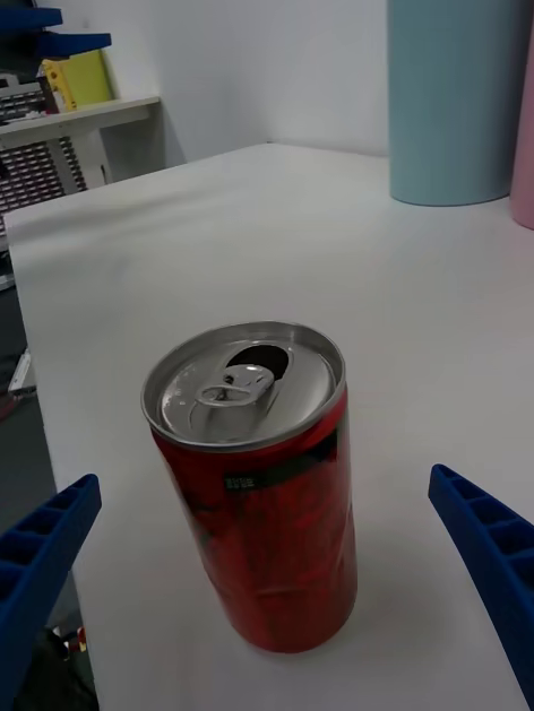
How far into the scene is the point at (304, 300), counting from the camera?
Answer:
36.2 centimeters.
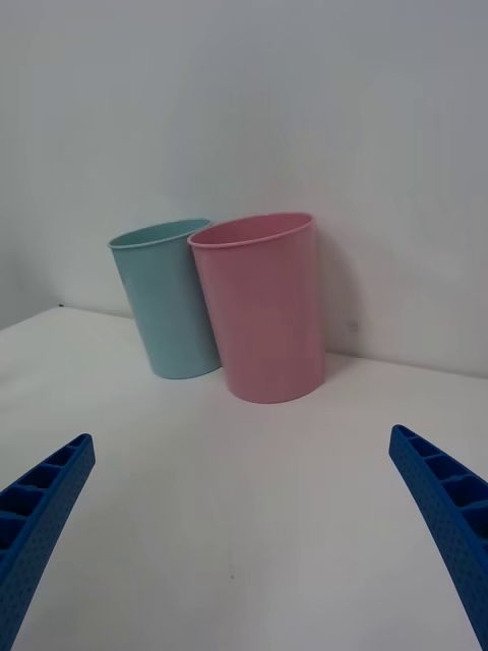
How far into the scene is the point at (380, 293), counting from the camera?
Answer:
54.2 centimeters.
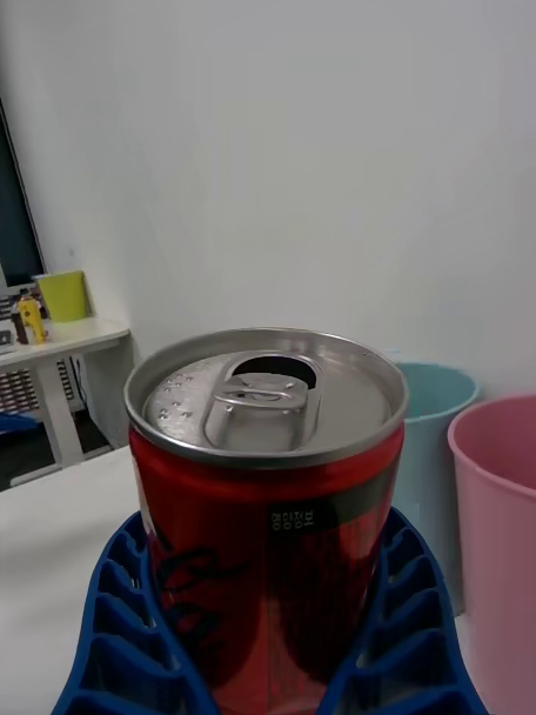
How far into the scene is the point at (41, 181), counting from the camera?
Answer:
242.7 centimeters.
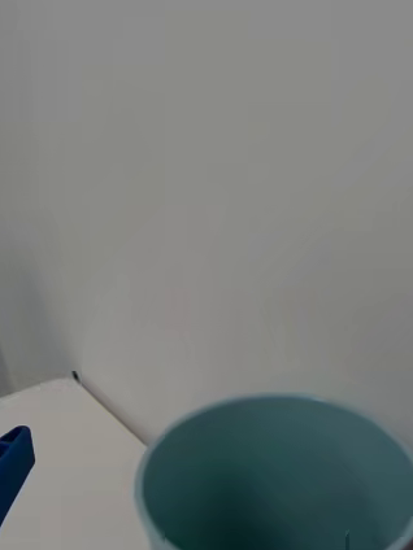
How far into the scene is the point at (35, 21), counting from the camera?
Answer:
66.2 centimeters.
